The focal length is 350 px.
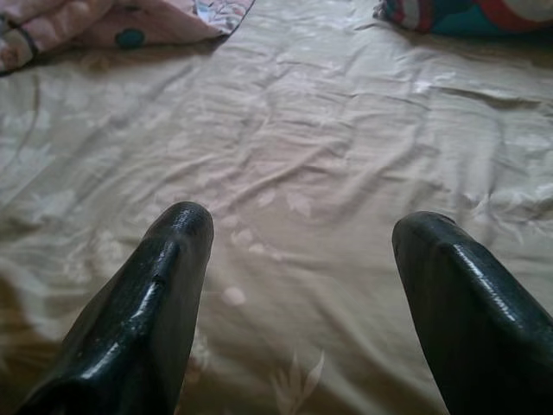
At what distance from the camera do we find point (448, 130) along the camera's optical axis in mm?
602

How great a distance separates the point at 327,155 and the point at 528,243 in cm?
28.0

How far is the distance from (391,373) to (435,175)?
300mm

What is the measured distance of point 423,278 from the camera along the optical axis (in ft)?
0.279

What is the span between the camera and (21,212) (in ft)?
1.227

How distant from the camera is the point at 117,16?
60.6cm

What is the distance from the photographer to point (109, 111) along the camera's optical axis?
51.5 centimetres

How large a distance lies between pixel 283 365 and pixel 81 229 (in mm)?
253

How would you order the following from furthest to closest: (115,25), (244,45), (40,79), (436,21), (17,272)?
(436,21)
(244,45)
(115,25)
(40,79)
(17,272)

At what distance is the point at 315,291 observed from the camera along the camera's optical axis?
356 mm

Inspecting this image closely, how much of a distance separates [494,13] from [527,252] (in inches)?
26.85

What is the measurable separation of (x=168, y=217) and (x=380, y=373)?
0.965 ft

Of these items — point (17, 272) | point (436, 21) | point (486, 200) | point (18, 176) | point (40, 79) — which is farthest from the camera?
point (436, 21)

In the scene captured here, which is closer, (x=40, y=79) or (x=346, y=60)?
(x=40, y=79)

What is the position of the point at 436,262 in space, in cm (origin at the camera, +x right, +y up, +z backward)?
(3.5, -1.2, -7.7)

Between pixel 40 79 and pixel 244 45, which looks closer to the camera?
pixel 40 79

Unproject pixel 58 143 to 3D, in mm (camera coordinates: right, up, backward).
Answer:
(-285, 84, -454)

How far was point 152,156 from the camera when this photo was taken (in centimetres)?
46.5

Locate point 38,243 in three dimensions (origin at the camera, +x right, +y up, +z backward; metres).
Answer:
(-0.244, -0.037, -0.356)

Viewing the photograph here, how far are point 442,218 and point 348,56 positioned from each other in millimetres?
748

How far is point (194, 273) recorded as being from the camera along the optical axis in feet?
0.282

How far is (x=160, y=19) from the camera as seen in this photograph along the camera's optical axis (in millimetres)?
636

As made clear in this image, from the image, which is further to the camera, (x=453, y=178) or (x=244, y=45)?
(x=244, y=45)
